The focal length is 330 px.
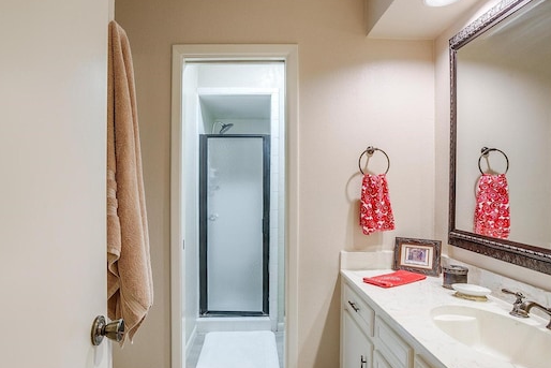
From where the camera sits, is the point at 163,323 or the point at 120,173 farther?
the point at 163,323

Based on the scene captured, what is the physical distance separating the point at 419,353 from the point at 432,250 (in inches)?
36.8

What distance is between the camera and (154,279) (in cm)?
196

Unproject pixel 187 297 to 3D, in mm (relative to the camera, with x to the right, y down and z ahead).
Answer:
(-697, 894, 2513)

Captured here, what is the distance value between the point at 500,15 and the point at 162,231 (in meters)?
2.02

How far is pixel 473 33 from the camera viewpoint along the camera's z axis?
174 cm

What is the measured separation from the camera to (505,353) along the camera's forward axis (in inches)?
49.4

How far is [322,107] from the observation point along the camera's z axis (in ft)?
6.79

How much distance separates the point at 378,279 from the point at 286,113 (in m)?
1.10

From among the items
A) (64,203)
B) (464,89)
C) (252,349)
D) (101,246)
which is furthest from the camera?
(252,349)

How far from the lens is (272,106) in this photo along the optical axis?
3052mm

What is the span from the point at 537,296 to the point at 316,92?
4.75ft

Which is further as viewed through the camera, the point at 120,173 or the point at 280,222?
the point at 280,222

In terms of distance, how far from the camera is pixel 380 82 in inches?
82.7

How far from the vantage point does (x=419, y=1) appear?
68.1 inches

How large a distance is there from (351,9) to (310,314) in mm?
1894

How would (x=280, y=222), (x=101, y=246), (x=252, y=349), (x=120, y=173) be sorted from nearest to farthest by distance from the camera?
(x=101, y=246)
(x=120, y=173)
(x=252, y=349)
(x=280, y=222)

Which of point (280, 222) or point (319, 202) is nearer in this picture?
point (319, 202)

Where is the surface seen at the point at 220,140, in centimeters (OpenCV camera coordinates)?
(-57, -44, 335)

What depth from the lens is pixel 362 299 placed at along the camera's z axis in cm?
166

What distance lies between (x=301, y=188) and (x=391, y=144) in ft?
2.03

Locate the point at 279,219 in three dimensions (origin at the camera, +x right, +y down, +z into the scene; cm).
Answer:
(3, 35, 325)

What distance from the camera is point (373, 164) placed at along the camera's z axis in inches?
82.2
